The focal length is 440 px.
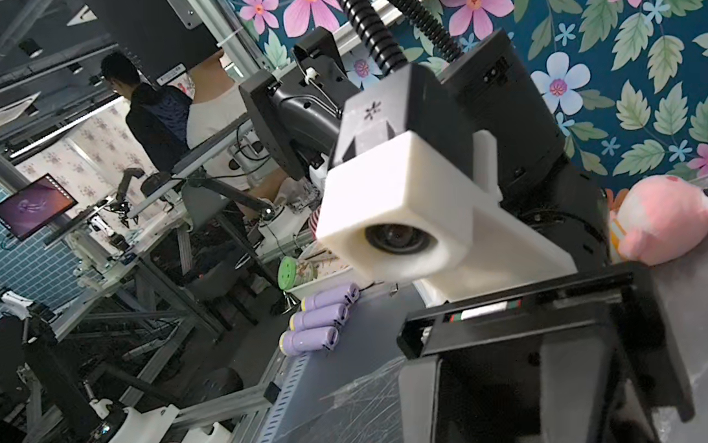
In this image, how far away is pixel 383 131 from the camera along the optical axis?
122mm

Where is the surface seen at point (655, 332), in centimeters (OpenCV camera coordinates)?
(10.4, 3.6, 13.3)

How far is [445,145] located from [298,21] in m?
0.574

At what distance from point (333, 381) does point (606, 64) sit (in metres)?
0.606

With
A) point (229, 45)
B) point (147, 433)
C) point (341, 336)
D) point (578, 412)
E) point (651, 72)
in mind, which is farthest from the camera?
point (147, 433)

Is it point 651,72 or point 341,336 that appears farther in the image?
point 341,336

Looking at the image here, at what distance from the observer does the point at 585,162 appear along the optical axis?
24.58 inches

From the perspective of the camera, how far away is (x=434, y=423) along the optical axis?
14.8 centimetres

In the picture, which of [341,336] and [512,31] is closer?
[512,31]

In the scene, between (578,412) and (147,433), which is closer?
(578,412)

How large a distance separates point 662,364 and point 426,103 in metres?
0.117

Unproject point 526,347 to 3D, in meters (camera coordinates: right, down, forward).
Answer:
(0.059, 0.040, 0.137)

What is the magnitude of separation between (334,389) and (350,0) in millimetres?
635

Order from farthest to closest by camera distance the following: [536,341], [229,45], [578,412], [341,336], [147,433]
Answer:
[147,433] → [341,336] → [229,45] → [536,341] → [578,412]

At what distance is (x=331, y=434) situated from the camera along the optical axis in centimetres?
63.0

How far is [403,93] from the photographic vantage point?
124 mm

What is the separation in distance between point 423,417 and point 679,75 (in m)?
0.609

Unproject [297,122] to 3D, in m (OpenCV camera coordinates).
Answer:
(-0.041, -0.074, 0.375)

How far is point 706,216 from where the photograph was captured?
0.415 m

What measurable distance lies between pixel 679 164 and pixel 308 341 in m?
0.675

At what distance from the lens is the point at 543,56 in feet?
1.882

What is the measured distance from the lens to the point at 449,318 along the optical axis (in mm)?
169

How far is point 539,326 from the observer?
135 mm
